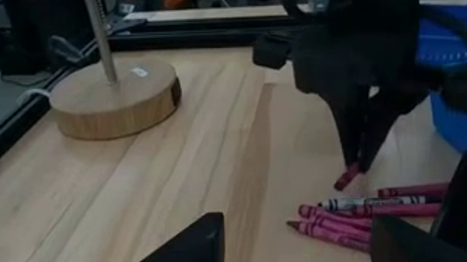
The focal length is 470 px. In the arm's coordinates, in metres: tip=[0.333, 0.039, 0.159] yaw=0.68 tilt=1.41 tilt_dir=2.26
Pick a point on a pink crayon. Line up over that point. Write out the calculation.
Pink crayon: pixel (306, 229)
Where the gripper would land: below the picture
Offset right in the picture ≈ 0.011 m
Offset up in the picture ≈ 0.187 m
Picture right, in the arm's axes = (cos(yaw), sin(yaw)) = (cos(0.68), sin(0.68)) = (0.778, 0.629)
Picture up, in the arm's axes = (-sin(yaw), cos(yaw)) = (-0.629, 0.778)
Move = offset right * picture right + offset up * picture up = 0.011 * (0.778, 0.629) + 0.187 * (-0.629, 0.778) = (-0.109, 0.152) m
New position = tip + move = (0.333, 0.039) + (-0.109, 0.152) = (0.224, 0.191) m
Length of the move = sqrt((-0.109)^2 + 0.152^2) = 0.187 m
Already lined up (within 0.02 m)? 0.187 >= 0.02, so no
